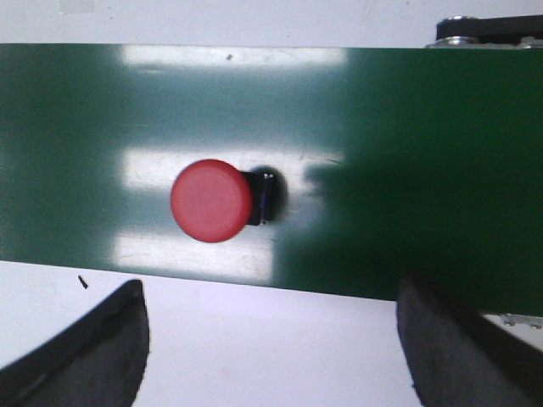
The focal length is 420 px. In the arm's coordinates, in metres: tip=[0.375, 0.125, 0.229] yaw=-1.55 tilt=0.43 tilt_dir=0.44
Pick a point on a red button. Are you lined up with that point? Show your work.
Red button: at (209, 199)
Where the gripper would land: (320, 253)
Offset right in the picture ≈ -0.035 m
Offset up in the picture ≈ 0.033 m
Picture right, in the arm's axes = (cos(yaw), sin(yaw)) = (cos(-1.55), sin(-1.55)) = (0.021, -1.000)
Picture up, in the arm's axes = (-sin(yaw), cos(yaw)) = (1.000, 0.021)
Move = offset right * picture right + offset up * picture up = -0.035 * (0.021, -1.000) + 0.033 * (1.000, 0.021) = (0.032, 0.036) m
Target = tip + move = (0.375, 0.125) + (0.032, 0.036) = (0.407, 0.161) m
Length of the move = sqrt(0.032^2 + 0.036^2) = 0.048 m
Lined up (within 0.02 m)? 0.048 >= 0.02, so no
